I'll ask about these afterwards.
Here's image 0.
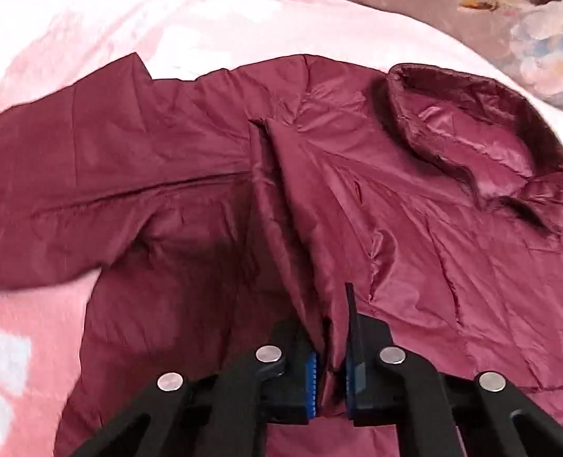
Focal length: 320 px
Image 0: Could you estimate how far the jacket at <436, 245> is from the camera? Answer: 209 mm.
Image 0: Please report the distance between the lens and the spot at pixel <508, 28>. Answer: 306 mm.
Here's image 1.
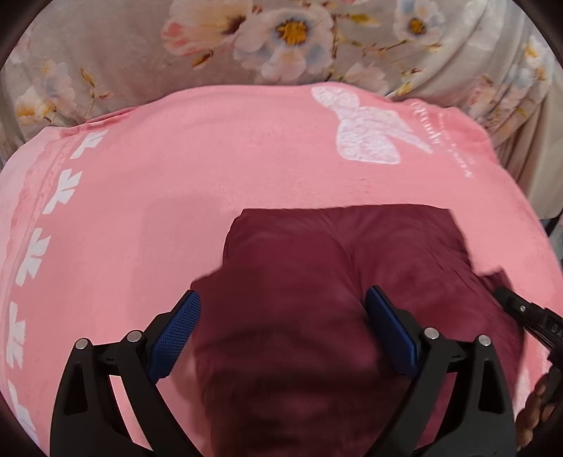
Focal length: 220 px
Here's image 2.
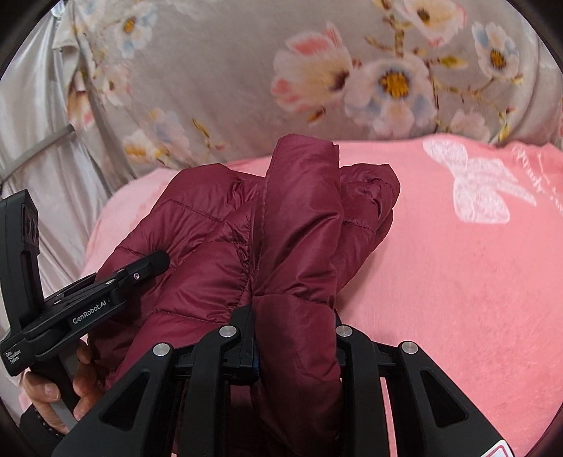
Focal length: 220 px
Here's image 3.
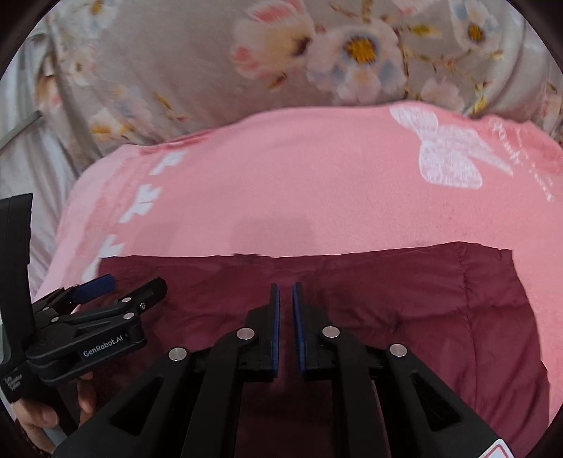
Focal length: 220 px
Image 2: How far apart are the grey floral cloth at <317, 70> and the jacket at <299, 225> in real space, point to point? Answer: 401 mm.
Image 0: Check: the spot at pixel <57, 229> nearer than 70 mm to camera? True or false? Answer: False.
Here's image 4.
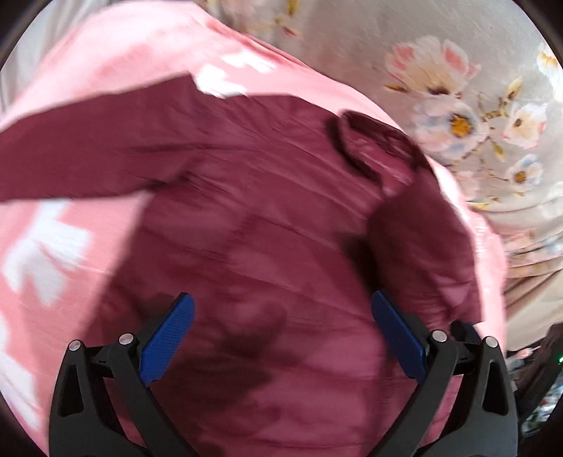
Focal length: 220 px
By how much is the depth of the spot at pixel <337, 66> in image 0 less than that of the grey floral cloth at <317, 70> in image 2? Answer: 57 mm.
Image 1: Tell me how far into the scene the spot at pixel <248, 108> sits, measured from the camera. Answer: 348 mm.
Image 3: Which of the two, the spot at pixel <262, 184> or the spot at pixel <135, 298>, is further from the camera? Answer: The spot at pixel <262, 184>.
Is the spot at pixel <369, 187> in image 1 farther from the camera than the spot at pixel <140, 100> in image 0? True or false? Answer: True.
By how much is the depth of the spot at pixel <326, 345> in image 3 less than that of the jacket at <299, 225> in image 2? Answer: 27 mm.
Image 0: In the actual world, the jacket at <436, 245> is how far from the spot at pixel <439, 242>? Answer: 5 mm.
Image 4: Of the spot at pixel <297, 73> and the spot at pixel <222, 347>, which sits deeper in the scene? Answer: The spot at pixel <297, 73>.
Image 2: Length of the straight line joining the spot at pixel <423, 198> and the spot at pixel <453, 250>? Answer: 109 mm.
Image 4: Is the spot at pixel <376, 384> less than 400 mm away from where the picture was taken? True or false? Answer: True.
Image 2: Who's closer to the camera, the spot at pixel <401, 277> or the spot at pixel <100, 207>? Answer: The spot at pixel <401, 277>.
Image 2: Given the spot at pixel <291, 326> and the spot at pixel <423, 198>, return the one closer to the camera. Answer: The spot at pixel <291, 326>.
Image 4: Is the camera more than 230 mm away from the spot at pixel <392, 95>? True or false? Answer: True.
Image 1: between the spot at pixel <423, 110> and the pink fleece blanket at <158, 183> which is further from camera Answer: The spot at pixel <423, 110>.
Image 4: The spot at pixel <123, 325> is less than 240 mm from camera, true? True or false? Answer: True.
